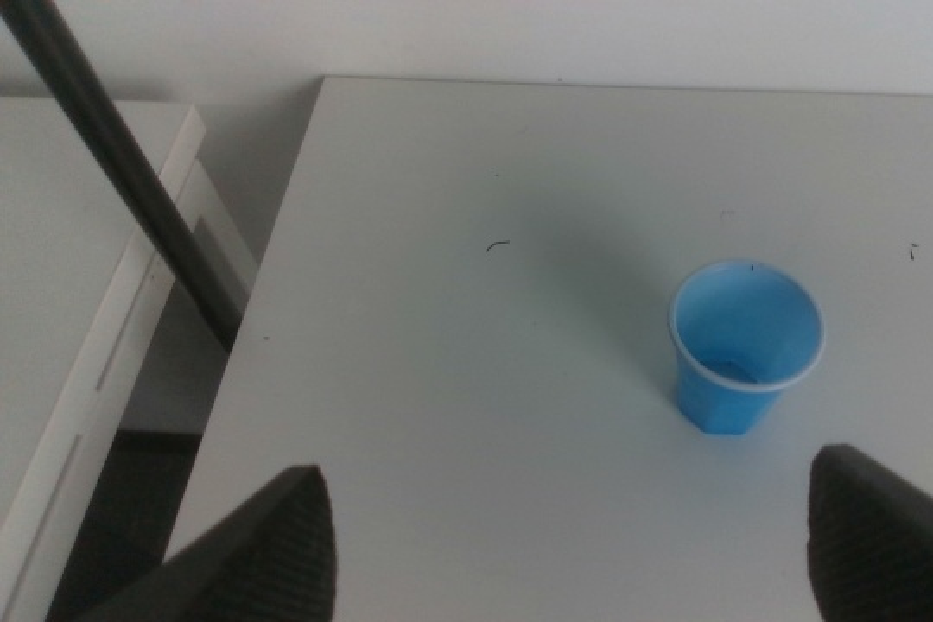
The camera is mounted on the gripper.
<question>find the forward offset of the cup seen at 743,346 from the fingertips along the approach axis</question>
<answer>Approx. 11.3 in.</answer>
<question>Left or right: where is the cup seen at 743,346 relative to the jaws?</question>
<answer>Right, as far as I can tell.</answer>
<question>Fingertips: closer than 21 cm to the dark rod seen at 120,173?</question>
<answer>No</answer>
